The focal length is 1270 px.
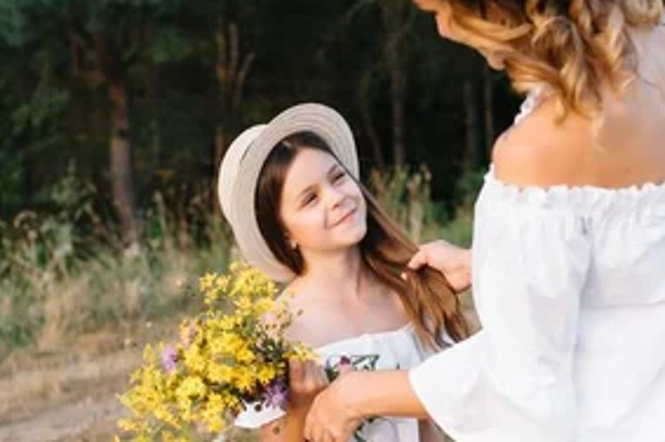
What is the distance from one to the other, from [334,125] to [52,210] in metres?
15.8

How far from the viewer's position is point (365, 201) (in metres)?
2.56

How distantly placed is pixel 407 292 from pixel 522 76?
0.80 metres

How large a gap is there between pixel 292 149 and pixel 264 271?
10.4 inches

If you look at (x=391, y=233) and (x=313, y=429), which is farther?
(x=391, y=233)

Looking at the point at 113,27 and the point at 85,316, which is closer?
the point at 85,316

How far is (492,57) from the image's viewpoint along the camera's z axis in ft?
6.16

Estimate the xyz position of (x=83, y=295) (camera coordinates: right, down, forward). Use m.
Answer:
(-1.53, 0.45, 7.75)

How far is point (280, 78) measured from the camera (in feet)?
64.2

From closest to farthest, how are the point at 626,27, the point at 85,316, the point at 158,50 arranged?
the point at 626,27 → the point at 85,316 → the point at 158,50

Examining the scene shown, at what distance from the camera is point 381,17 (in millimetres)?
18776

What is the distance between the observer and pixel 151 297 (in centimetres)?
788

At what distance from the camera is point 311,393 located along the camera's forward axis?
2.16 meters

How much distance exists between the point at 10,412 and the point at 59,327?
1.49m

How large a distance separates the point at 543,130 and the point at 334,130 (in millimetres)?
920

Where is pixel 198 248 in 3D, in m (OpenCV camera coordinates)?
(-1.05, 0.21, 9.94)

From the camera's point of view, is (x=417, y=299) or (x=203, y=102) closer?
(x=417, y=299)

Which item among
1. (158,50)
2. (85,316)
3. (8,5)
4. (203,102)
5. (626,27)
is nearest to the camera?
(626,27)

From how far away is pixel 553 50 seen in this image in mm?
1775

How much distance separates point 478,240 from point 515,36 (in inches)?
11.6

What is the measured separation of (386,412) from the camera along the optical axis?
1966mm

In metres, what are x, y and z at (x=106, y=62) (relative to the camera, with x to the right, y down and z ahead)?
(-2.84, -1.99, 16.08)

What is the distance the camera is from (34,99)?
56.6 ft
